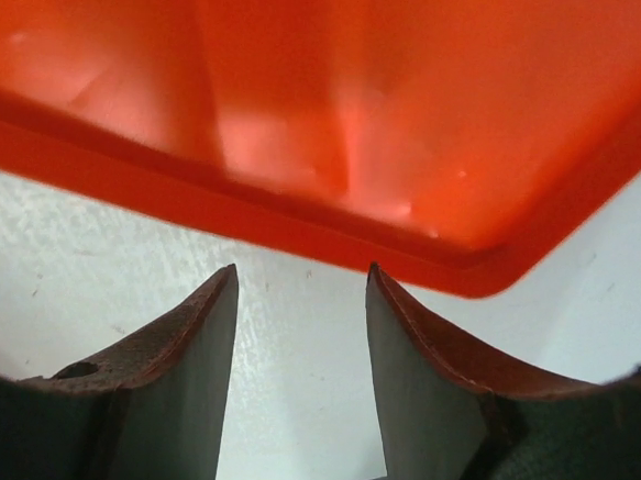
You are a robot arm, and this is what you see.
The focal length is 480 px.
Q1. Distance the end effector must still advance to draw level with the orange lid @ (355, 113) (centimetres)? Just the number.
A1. 3.0

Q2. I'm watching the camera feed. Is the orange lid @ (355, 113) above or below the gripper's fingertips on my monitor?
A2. above

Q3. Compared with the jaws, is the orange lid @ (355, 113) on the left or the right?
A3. right

